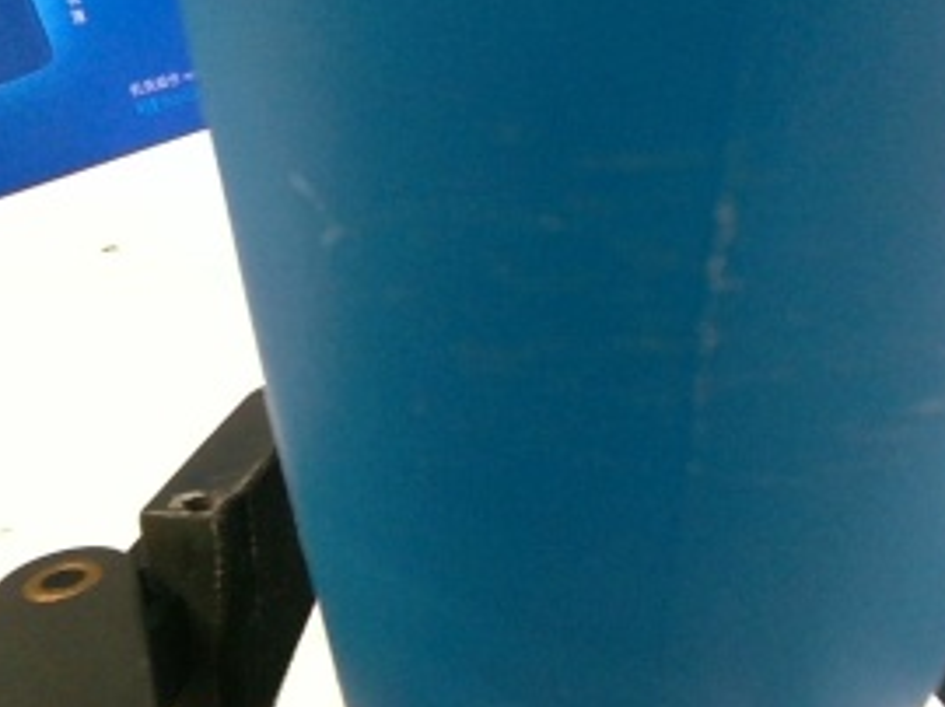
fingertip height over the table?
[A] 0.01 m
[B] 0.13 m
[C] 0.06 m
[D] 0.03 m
[C] 0.06 m
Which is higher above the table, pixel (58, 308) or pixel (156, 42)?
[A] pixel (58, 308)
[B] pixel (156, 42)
[B] pixel (156, 42)
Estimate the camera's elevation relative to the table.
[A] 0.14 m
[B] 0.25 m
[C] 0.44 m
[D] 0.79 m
[A] 0.14 m
